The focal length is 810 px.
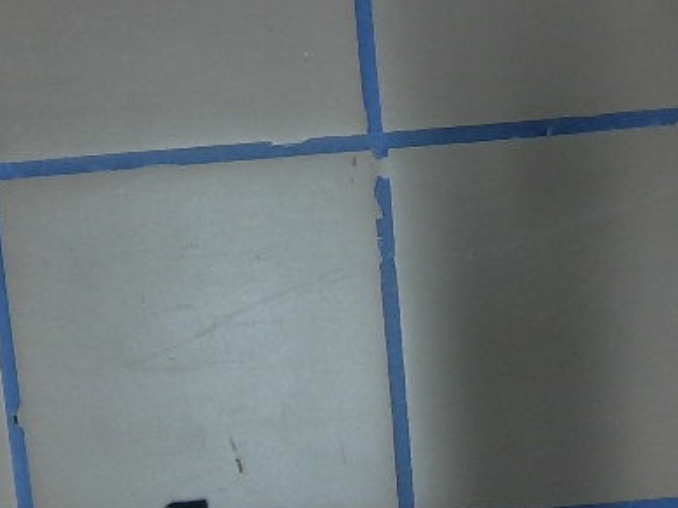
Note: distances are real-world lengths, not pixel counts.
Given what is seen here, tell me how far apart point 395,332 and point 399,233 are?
2.43 inches

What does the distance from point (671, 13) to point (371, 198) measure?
207mm

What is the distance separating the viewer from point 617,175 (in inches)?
18.61

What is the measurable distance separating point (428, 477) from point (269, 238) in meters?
0.18

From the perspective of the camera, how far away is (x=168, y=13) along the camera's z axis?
19.01 inches

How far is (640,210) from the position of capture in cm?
47.4

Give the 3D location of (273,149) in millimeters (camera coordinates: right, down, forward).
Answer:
(-39, -63, 489)

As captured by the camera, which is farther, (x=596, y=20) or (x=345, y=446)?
(x=345, y=446)

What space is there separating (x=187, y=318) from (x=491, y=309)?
187mm

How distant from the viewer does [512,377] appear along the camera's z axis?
496mm

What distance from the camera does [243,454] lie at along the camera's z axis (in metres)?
0.52

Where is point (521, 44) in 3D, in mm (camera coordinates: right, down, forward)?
(107, -123, 467)

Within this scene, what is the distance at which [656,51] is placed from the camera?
0.46 meters

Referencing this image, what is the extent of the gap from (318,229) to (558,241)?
0.475 ft

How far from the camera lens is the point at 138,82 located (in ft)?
1.61

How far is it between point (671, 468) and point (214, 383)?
0.29 metres

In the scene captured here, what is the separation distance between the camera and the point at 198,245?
0.50 m

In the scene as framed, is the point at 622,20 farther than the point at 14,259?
No

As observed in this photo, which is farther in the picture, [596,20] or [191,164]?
[191,164]

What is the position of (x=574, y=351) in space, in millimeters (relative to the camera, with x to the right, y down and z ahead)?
(144, 60, 490)

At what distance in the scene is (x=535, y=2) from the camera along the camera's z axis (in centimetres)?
46.3
